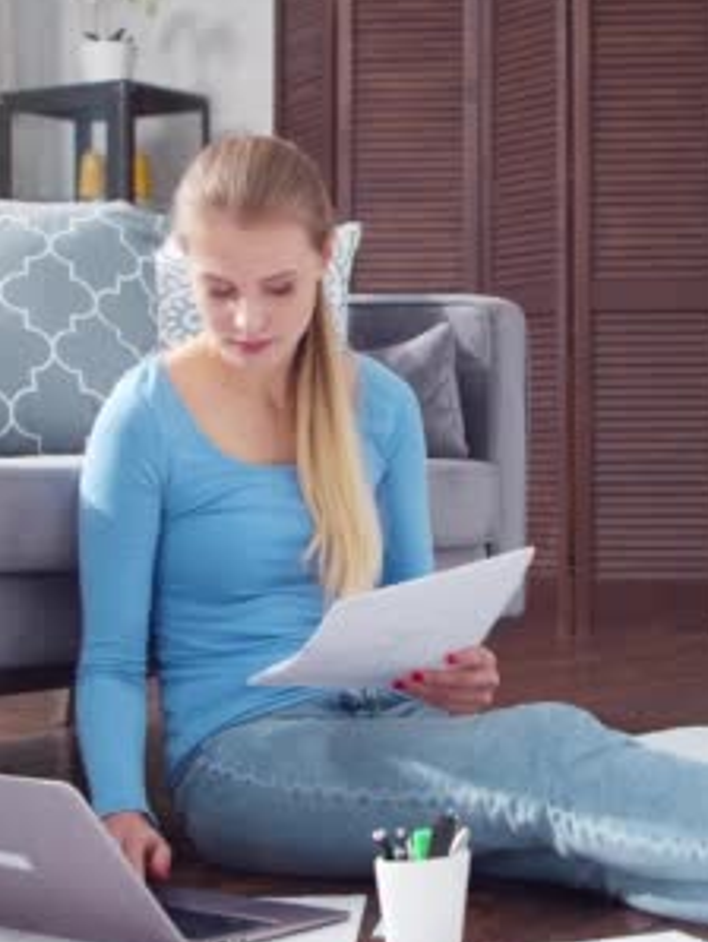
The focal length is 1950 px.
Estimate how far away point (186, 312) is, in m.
2.812
